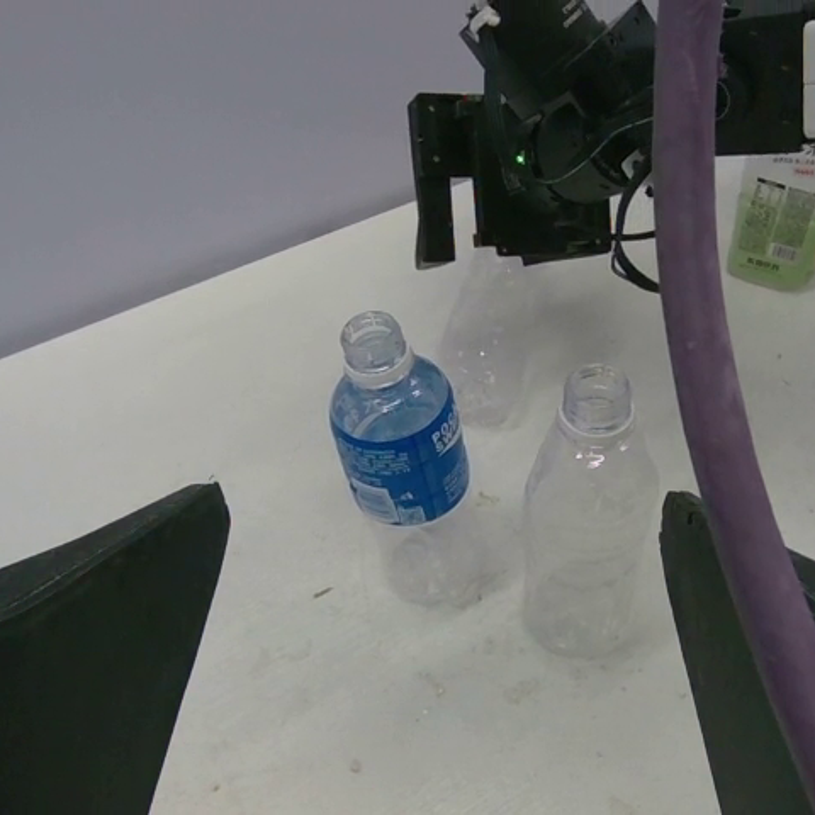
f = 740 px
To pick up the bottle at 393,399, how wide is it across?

Something like 0.060 m.

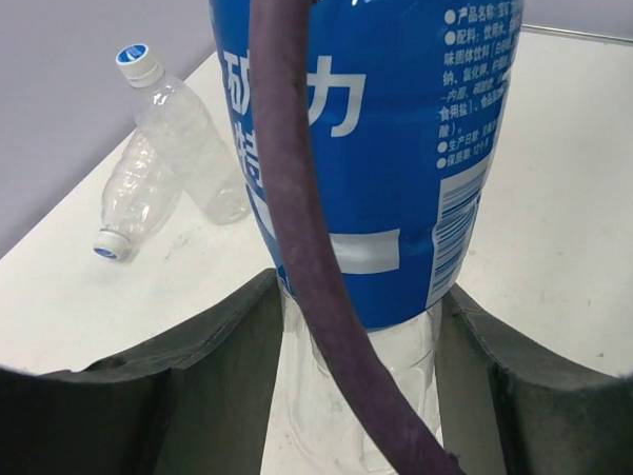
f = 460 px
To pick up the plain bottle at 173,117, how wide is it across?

Something like 0.061 m.

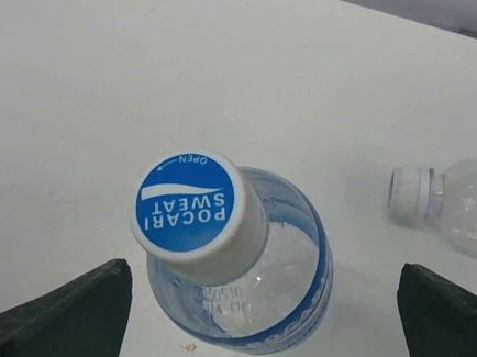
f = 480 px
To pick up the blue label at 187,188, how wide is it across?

Something like 0.024 m.

